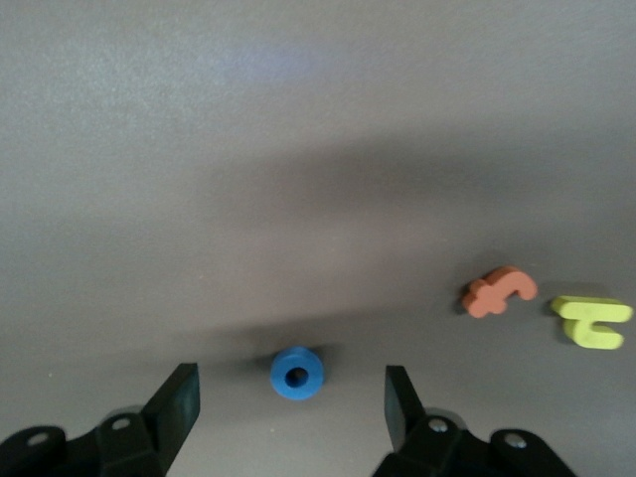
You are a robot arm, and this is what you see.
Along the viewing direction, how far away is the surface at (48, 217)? 163 mm
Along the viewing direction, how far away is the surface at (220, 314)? 178 mm
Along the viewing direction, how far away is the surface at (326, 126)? 157 mm
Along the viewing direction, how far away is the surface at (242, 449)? 199 mm
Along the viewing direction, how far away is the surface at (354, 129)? 158 mm
